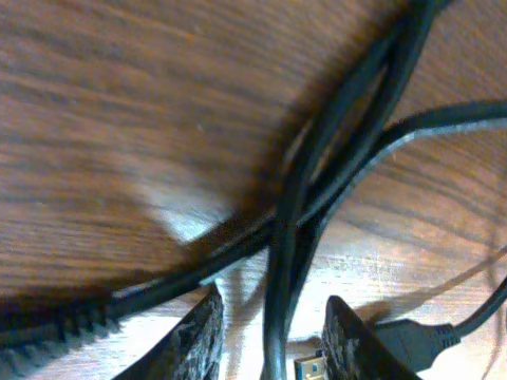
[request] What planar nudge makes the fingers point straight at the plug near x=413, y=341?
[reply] Right by 5.8 centimetres, down by 5.0 centimetres
